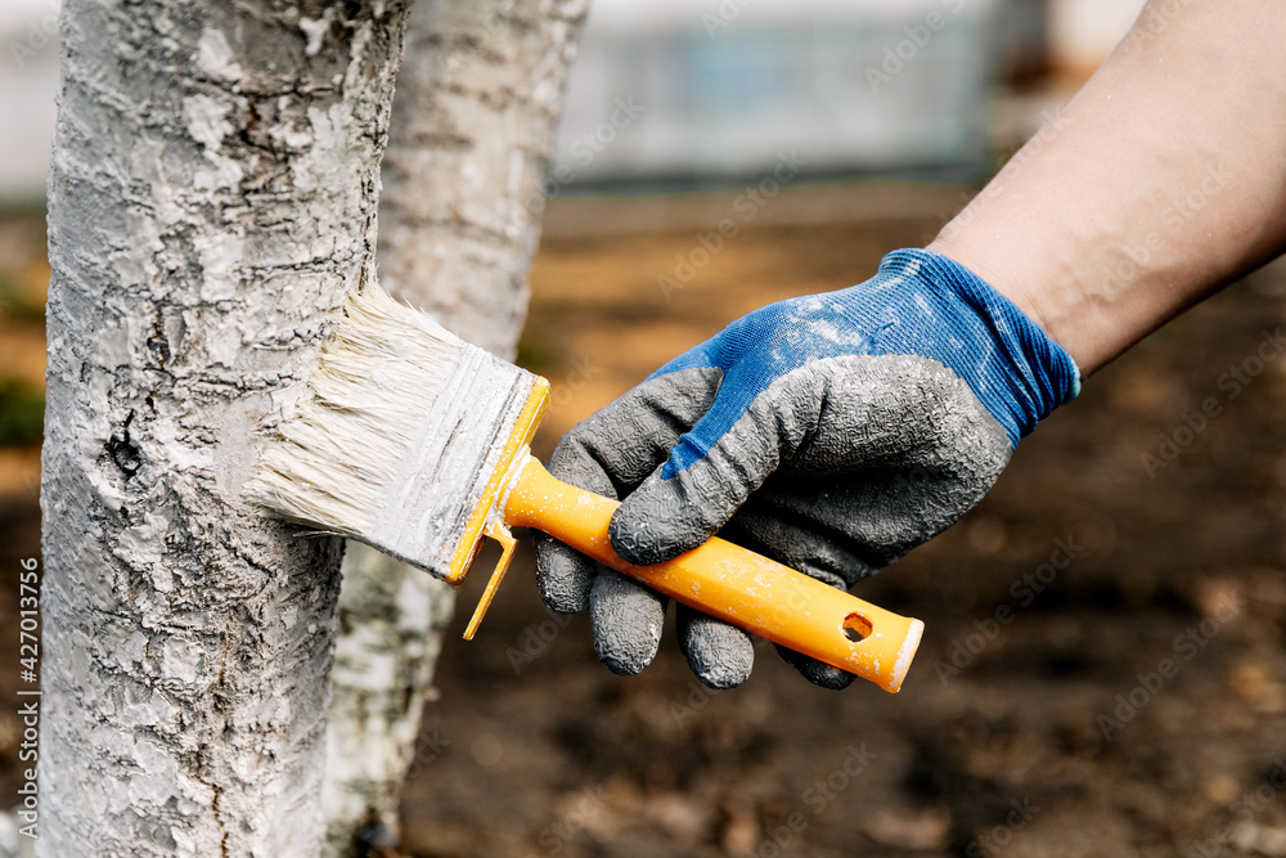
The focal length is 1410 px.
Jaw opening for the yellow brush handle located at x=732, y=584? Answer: approximately 24 mm
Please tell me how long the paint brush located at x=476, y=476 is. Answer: approximately 214 mm
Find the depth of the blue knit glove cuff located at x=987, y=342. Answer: approximately 524 mm
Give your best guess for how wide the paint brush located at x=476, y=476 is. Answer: approximately 86 mm
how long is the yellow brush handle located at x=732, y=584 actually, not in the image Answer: approximately 146 mm
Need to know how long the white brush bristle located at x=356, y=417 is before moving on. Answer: approximately 77 mm
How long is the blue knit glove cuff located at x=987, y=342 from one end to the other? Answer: approximately 83 mm
